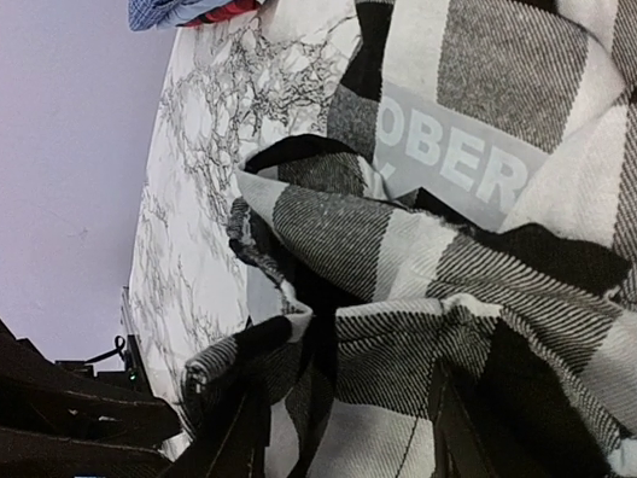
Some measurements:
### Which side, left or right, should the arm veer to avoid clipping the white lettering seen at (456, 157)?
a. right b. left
b. left

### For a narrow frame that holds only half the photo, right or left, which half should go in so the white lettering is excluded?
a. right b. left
b. left

